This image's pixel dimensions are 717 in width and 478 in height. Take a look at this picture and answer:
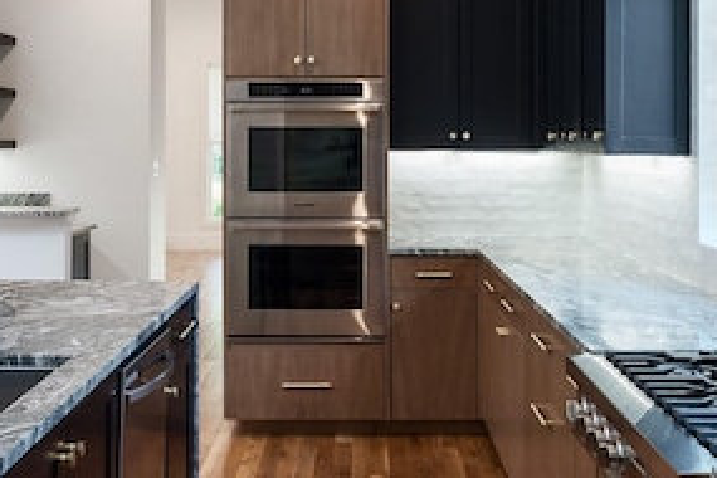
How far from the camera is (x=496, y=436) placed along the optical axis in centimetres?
400

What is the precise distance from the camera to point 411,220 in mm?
4831

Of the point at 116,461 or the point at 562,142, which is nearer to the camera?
the point at 116,461

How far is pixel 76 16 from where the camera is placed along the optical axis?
6748 millimetres

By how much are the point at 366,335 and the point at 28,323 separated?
2.13m

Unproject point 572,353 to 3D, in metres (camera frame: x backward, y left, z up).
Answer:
(-2.52, -0.54, -0.29)

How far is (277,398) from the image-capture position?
448cm

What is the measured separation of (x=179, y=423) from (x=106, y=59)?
171 inches

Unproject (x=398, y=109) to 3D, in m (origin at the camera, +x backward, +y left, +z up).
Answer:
(-4.49, -0.19, 0.61)

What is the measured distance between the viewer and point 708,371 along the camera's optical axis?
7.01 feet

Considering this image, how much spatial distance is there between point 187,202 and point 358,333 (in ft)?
26.1

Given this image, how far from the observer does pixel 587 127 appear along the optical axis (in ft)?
11.9

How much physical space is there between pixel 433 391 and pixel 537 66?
1558 millimetres

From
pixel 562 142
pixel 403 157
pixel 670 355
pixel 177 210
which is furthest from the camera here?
pixel 177 210

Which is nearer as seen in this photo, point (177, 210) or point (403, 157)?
point (403, 157)

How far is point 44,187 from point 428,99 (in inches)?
139

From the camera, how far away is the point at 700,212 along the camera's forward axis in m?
3.27

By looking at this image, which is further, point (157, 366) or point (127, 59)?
point (127, 59)

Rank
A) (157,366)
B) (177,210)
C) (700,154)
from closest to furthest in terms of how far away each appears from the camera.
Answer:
(157,366)
(700,154)
(177,210)

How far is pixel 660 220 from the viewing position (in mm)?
3644

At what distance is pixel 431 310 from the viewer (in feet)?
14.6

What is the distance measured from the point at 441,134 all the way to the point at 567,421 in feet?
7.16

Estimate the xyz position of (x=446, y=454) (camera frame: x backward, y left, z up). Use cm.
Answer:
(-438, -39, -95)
